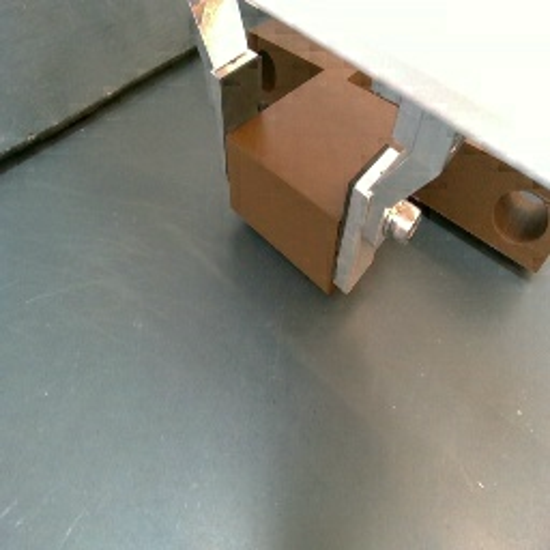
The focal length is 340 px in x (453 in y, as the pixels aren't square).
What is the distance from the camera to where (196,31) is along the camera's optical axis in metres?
0.14

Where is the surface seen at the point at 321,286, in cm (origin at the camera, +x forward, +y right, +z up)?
(13.9, 2.2, -0.3)

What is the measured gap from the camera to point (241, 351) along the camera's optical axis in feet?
0.43

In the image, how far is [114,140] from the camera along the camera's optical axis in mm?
209

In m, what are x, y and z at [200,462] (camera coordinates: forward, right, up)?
(0.109, -0.022, -0.045)

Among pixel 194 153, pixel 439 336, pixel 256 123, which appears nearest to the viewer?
pixel 439 336

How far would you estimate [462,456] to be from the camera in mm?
110

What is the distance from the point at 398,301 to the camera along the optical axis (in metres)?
0.14

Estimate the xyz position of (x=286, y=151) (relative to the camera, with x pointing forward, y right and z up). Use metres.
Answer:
(0.150, 0.008, 0.042)

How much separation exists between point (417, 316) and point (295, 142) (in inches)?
3.07

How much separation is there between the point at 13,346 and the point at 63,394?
1.19 inches

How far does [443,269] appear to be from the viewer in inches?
6.01

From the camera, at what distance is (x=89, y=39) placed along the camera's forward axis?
218mm

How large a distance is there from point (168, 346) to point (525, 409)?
0.434 ft

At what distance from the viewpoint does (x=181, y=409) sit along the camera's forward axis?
0.12 m

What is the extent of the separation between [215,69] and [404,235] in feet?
0.31

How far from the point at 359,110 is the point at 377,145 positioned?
0.079ft

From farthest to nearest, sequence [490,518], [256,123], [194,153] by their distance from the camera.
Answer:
[194,153] → [256,123] → [490,518]

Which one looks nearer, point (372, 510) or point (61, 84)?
point (372, 510)

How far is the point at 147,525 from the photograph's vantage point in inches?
3.94

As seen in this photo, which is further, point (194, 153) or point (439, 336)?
point (194, 153)

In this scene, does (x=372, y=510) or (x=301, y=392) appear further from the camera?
(x=301, y=392)

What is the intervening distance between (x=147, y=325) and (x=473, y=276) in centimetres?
14.4
